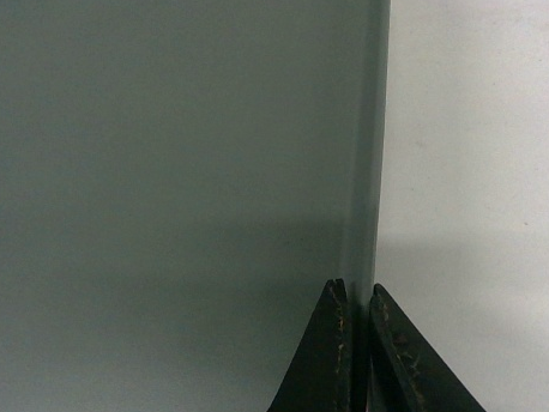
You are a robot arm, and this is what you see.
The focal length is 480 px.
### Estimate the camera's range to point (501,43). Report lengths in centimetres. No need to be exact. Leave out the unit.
16

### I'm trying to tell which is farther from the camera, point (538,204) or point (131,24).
point (131,24)

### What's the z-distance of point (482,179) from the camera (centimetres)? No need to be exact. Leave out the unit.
15

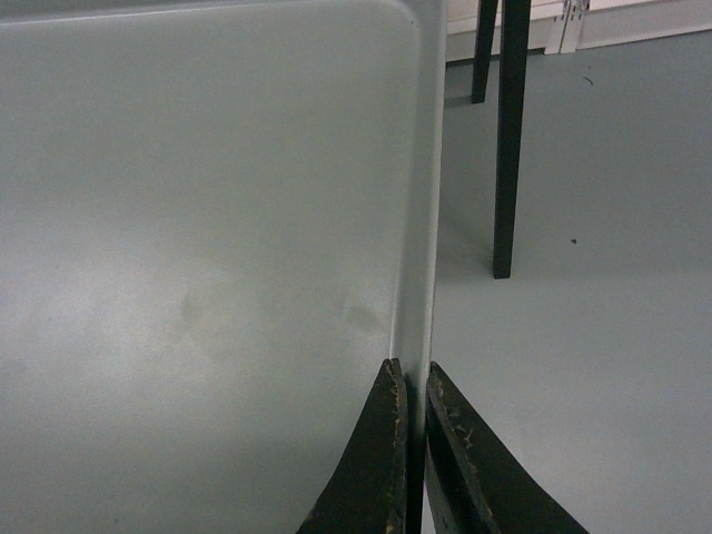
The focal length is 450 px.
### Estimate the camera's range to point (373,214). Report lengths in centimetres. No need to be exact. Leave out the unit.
12

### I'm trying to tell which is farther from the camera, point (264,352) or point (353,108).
point (353,108)

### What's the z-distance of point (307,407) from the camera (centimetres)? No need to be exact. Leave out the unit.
11

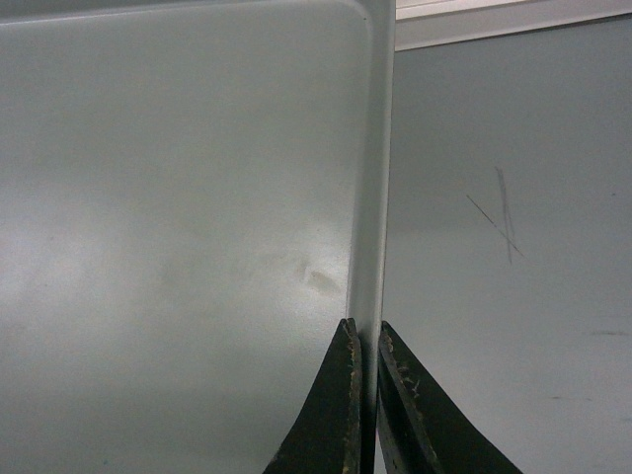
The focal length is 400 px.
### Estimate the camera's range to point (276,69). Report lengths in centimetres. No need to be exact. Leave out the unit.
15

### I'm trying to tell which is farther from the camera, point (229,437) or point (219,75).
point (219,75)

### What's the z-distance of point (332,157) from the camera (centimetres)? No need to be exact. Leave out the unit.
13

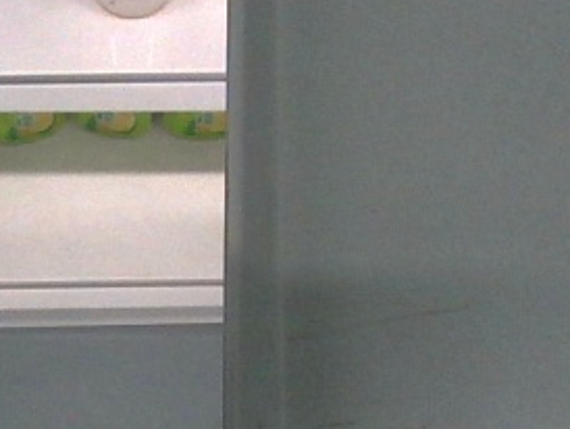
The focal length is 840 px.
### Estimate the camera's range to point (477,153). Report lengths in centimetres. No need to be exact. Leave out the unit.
13

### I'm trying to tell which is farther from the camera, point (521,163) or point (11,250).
point (11,250)

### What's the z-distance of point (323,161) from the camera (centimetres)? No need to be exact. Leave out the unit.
13

